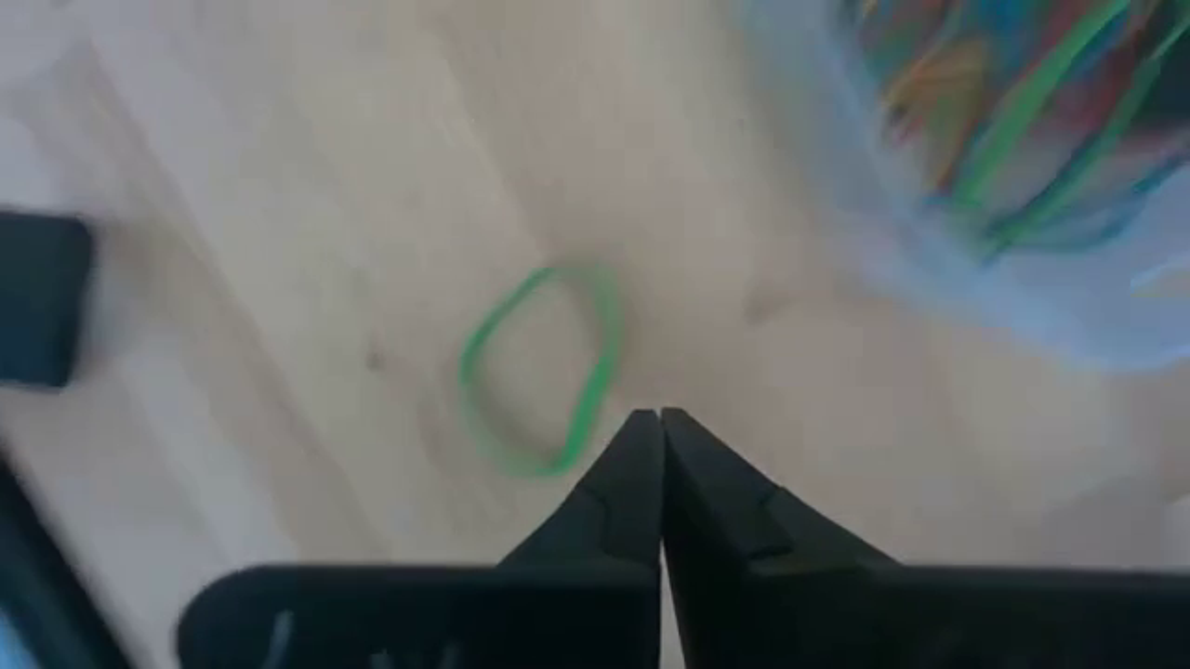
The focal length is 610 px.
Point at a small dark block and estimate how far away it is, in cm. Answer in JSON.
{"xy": [47, 242], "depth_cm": 17.4}
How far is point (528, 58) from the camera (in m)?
0.181
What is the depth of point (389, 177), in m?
0.184
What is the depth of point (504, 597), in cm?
3.4
